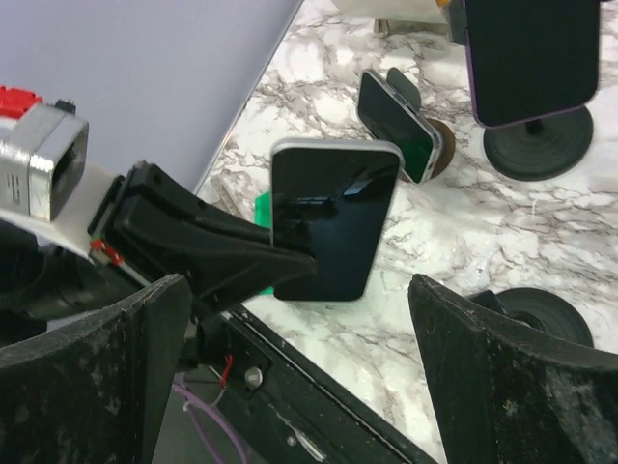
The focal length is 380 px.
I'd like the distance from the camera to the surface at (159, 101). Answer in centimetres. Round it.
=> 66 cm or so.
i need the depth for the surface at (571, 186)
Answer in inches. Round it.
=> The depth is 16 in.
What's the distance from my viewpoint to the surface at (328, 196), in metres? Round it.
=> Close to 0.22 m.
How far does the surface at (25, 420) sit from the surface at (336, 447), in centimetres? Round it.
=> It's about 47 cm.
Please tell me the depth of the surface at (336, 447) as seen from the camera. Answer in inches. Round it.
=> I'd say 19 in.
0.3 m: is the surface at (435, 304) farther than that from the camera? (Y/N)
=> N
